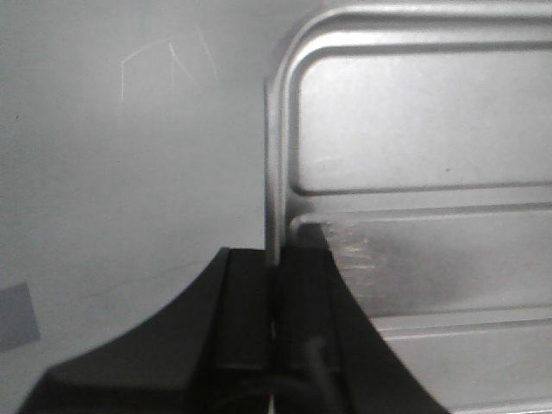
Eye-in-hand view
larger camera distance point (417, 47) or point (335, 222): point (335, 222)
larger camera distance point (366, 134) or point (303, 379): point (366, 134)
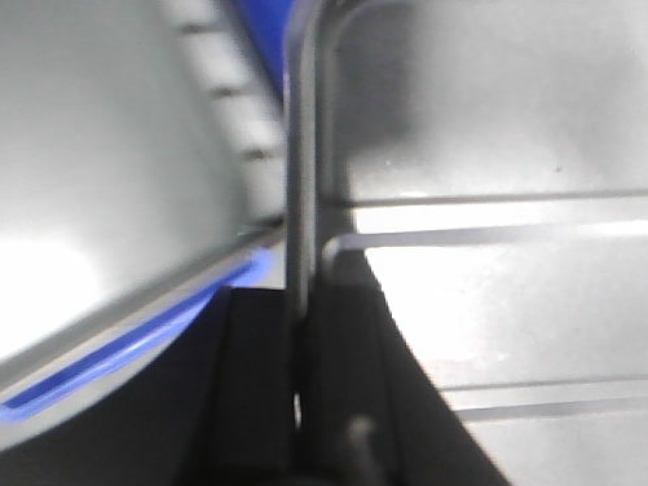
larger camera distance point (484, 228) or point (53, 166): point (53, 166)
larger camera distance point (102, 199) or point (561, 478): point (102, 199)
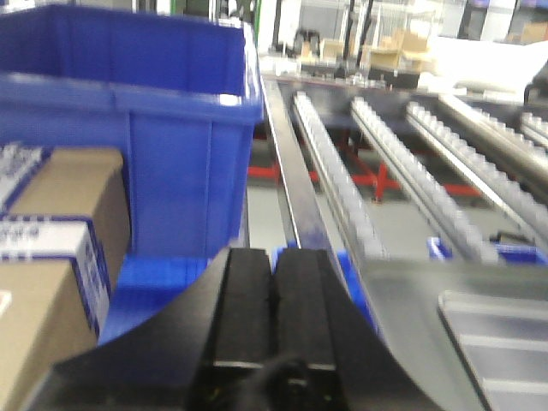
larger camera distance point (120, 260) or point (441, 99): point (441, 99)
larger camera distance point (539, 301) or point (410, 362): point (539, 301)
